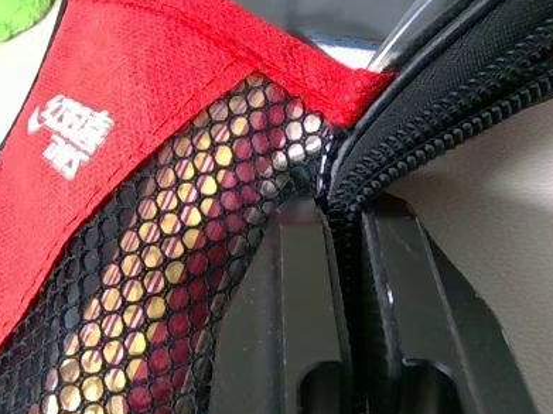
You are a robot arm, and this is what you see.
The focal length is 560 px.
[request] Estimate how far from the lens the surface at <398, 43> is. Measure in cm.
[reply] Maybe 8.3 centimeters.
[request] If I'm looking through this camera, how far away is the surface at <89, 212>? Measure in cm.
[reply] Looks like 10.9 centimeters.
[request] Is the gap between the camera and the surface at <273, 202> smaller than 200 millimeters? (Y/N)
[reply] Y.
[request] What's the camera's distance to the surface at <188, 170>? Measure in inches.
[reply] 3.9 inches, roughly.
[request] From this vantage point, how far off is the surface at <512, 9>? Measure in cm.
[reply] Maybe 7.4 centimeters.
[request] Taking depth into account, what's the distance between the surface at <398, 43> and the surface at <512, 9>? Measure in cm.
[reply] approx 1.7 centimeters
